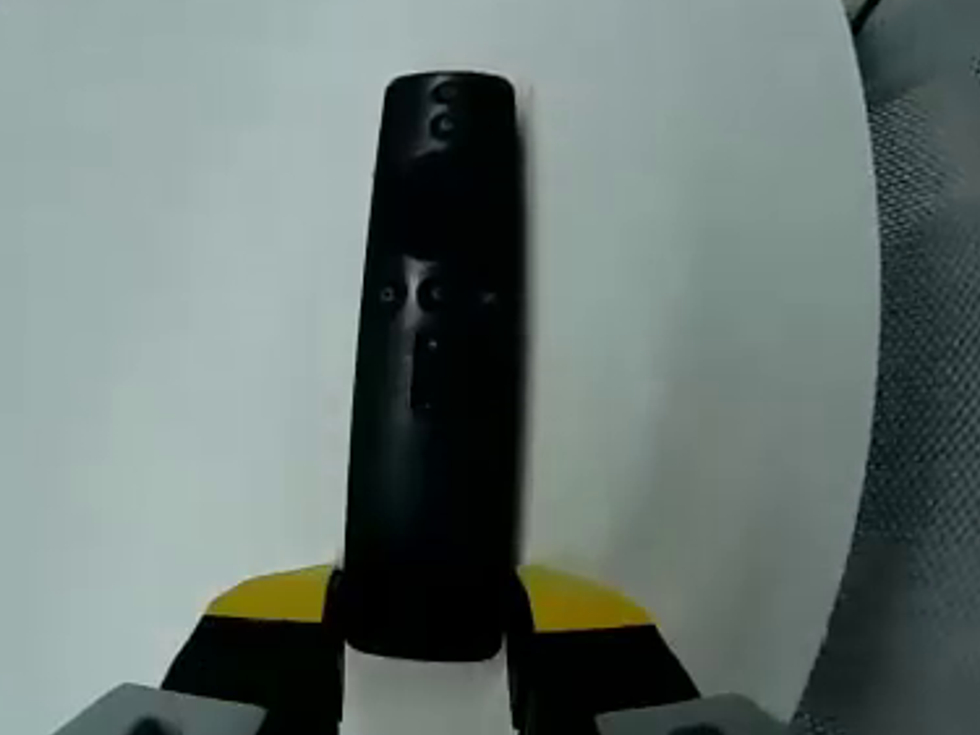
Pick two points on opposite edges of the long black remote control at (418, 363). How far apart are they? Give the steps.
Actual size ≈ 3.7 cm
Endpoints: (356, 359), (520, 372)
Size in pixels = √((520 - 356)² + (372 - 359)²) = 165 px
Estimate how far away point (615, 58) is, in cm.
16.4
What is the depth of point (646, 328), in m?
0.14
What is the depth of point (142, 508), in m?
0.13
